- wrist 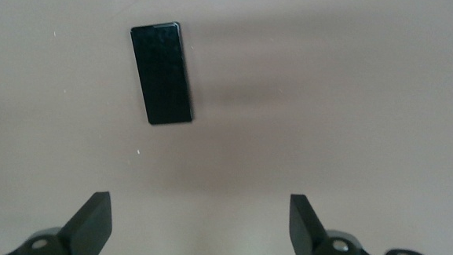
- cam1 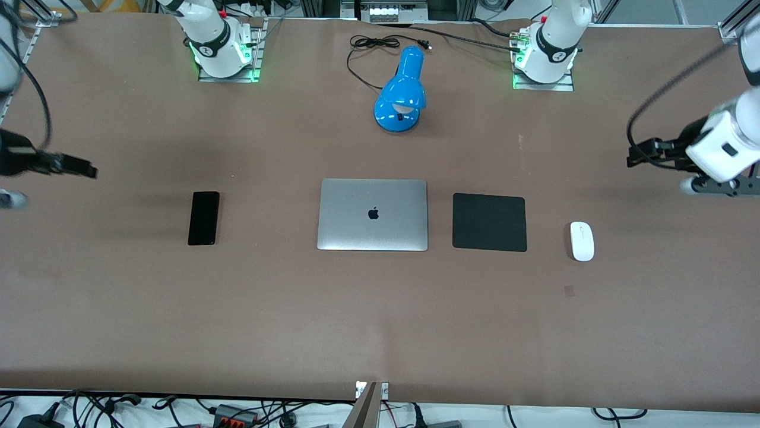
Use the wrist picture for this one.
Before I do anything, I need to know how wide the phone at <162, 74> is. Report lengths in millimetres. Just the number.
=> 74
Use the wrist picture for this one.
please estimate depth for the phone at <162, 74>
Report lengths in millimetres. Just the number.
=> 464
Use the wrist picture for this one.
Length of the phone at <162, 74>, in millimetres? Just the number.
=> 156
